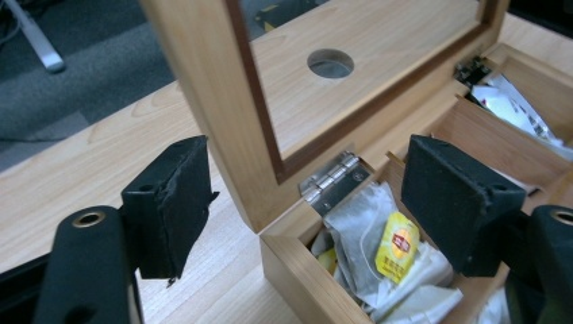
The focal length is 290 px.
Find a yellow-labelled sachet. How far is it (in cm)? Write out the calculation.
Pixel: (400, 238)
Opposite edges: (388, 277), (407, 219)
Apparent size = √((407 - 388)² + (277 - 219)²) = 61 px
Real size ≈ 3.2 cm
Depth = focal length × real size / apparent size = 290 × 3.2 / 61 = 15.2 cm
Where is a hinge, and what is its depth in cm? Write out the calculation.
Pixel: (327, 186)
Opposite edges: (322, 168), (345, 194)
Apparent size = √((345 - 322)² + (194 - 168)²) = 35 px
Real size ≈ 1.8 cm
Depth = focal length × real size / apparent size = 290 × 1.8 / 35 = 14.9 cm
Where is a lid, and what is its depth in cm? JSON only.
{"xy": [281, 116], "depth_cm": 26.9}
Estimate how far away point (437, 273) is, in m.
0.144
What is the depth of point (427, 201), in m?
0.093
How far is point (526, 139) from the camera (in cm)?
16.5
